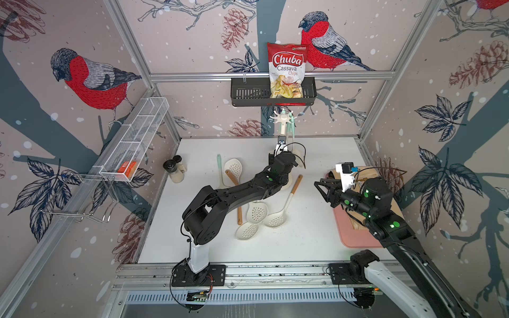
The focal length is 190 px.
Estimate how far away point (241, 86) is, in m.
0.940
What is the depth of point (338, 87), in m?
1.048
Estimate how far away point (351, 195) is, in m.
0.602
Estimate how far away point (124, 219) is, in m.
0.805
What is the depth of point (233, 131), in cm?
125.6
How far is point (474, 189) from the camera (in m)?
0.619
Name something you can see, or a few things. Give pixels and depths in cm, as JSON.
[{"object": "Chuba cassava chips bag", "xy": [287, 62], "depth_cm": 83.0}, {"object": "wire hook rack", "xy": [83, 196], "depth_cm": 57.3}, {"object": "red orange packet", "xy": [128, 168], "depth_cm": 66.8}, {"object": "black lid pepper shaker", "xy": [170, 165], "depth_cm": 95.7}, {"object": "cream salt shaker", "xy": [182, 168], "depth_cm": 103.2}]
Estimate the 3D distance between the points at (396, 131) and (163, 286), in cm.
123.1
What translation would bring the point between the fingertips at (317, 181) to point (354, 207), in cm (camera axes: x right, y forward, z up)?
7.8, -11.3, -6.1
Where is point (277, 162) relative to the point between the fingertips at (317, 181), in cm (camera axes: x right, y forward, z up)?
-15.2, -6.5, 7.5
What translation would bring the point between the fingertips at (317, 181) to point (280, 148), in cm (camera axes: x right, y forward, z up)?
-13.6, 1.7, 12.2
